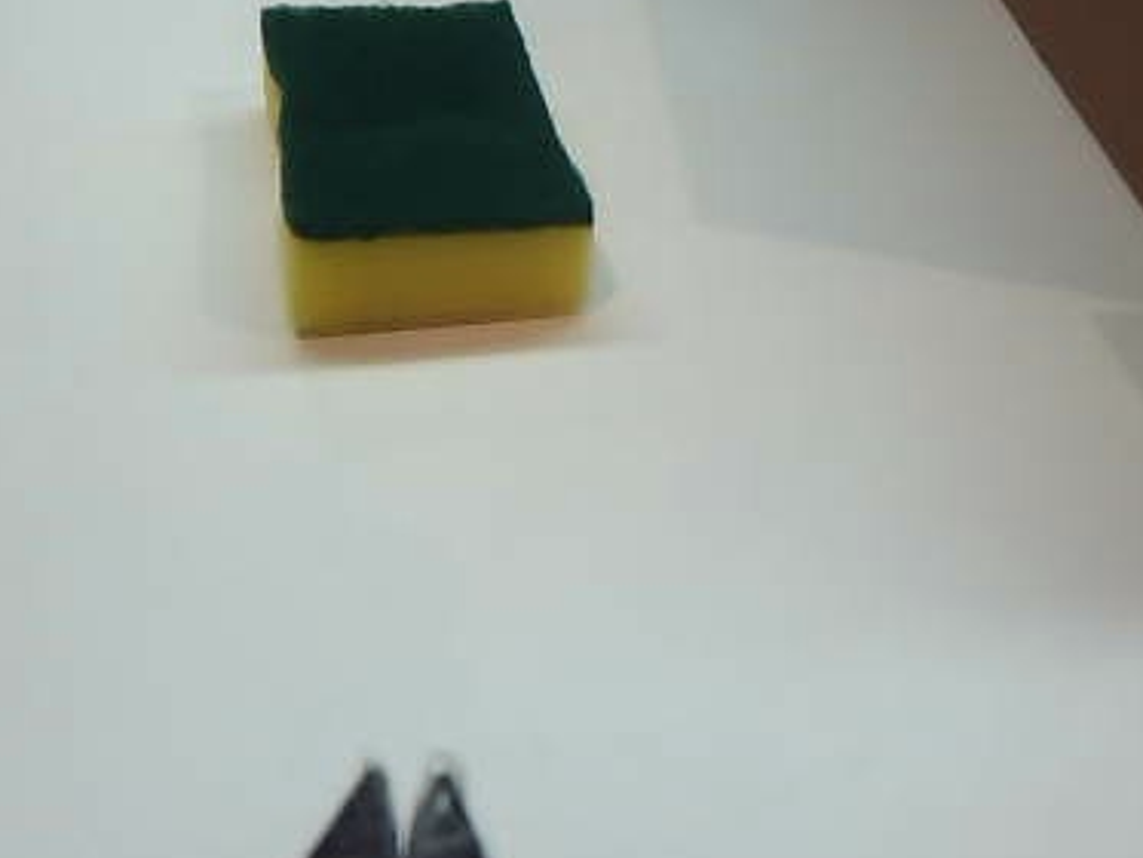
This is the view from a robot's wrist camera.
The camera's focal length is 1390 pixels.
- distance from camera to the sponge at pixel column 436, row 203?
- ~0.310 metres
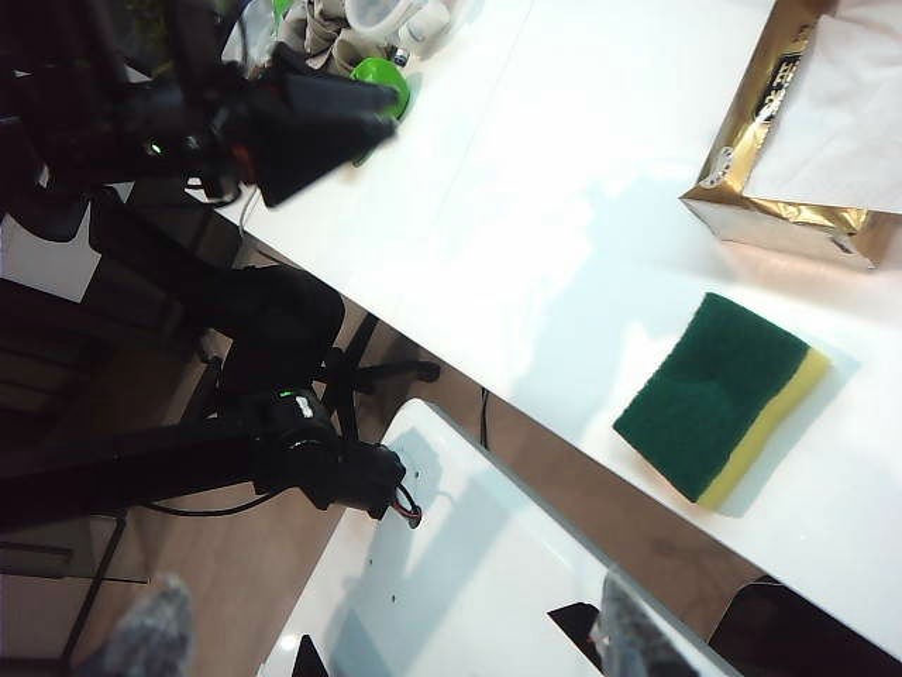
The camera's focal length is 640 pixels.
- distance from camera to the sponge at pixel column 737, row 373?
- ~0.351 metres
